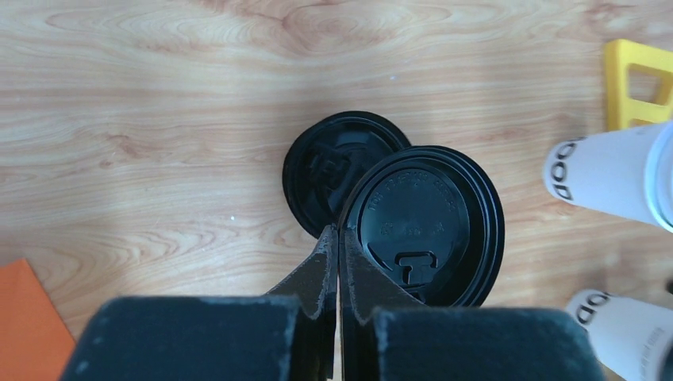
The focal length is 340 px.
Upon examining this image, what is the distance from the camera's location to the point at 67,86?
0.25 m

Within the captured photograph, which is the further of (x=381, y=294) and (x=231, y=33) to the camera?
(x=231, y=33)

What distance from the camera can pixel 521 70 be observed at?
1.077 feet

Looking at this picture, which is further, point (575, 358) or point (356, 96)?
point (356, 96)

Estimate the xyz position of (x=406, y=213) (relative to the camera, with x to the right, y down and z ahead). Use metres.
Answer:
(0.031, 0.009, 0.166)

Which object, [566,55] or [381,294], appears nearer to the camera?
[381,294]

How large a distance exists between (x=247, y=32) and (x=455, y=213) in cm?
21.8

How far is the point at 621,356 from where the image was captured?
29.8 centimetres

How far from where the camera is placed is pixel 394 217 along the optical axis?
0.17 metres

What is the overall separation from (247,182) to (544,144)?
11.38 inches

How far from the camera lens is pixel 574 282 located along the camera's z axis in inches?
14.36

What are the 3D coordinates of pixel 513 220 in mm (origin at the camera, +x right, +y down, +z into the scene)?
(170, 26, 341)

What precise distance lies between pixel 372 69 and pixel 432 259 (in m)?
0.19

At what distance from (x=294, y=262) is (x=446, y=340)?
27.5 cm

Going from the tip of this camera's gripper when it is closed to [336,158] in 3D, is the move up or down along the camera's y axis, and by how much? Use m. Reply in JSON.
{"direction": "up", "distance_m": 0.040}

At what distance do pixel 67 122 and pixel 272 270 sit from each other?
19.2 centimetres

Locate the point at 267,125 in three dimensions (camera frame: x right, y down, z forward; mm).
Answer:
(-62, -57, 283)

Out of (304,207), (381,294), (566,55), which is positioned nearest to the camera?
(381,294)

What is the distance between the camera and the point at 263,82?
0.917ft

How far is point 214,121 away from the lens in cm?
27.4

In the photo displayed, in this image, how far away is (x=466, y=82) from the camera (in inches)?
12.49

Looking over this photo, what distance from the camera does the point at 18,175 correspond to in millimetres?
249

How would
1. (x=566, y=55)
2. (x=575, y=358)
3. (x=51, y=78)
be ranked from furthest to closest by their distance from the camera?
(x=566, y=55)
(x=51, y=78)
(x=575, y=358)

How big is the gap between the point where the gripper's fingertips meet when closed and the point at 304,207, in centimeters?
7.1

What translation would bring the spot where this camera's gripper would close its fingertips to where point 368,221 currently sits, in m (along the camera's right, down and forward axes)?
(0.014, -0.004, 0.012)

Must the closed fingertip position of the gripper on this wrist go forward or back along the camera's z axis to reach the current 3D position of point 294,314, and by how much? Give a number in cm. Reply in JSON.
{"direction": "back", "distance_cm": 11.6}

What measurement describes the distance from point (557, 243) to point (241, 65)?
35.2 centimetres
